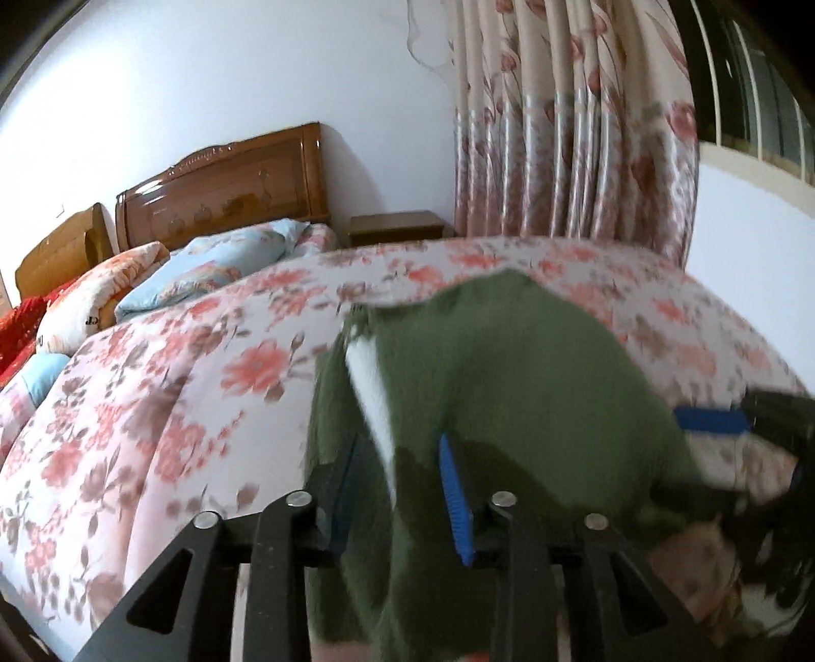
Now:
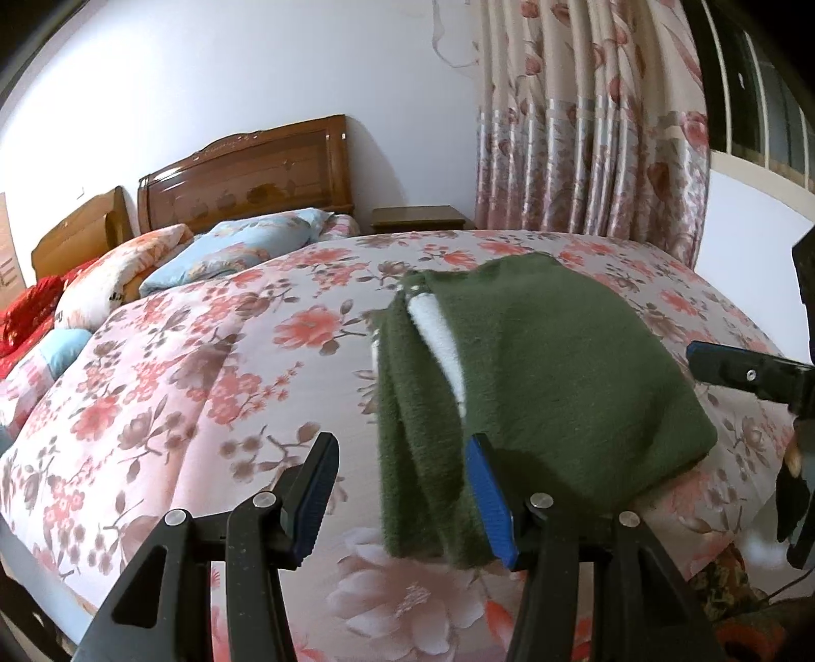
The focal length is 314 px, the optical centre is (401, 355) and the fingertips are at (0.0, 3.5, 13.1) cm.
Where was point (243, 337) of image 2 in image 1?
[192, 380]
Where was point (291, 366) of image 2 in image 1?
[235, 416]
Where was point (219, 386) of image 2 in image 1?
[166, 438]
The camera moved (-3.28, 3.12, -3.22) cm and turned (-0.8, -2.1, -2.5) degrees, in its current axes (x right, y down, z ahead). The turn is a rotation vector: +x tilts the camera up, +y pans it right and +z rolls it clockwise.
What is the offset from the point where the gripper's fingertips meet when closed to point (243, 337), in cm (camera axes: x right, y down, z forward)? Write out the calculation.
In image 1: (192, 380)
Lens distortion: too large to triangulate
Depth ≈ 30.5 cm
Right of the camera ≈ -16.8 cm
Down from the camera ≈ -1.9 cm
From the fingertips = (right, down, depth) − fingertips = (-16.8, -1.9, 30.5) − (0.0, 3.5, 13.1) = (-16.8, -5.4, 17.4) cm
Would the fingertips close on that exact spot? no
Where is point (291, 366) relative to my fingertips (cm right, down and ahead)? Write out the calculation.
In image 1: (235, 416)
Lens distortion: too large to triangulate
Depth ≈ 26.6 cm
Right of the camera ≈ -9.7 cm
Down from the camera ≈ 1.0 cm
From the fingertips = (right, down, depth) − fingertips = (-9.7, 1.0, 26.6) − (0.0, 3.5, 13.1) = (-9.7, -2.5, 13.5) cm
Would the fingertips close on that exact spot? no
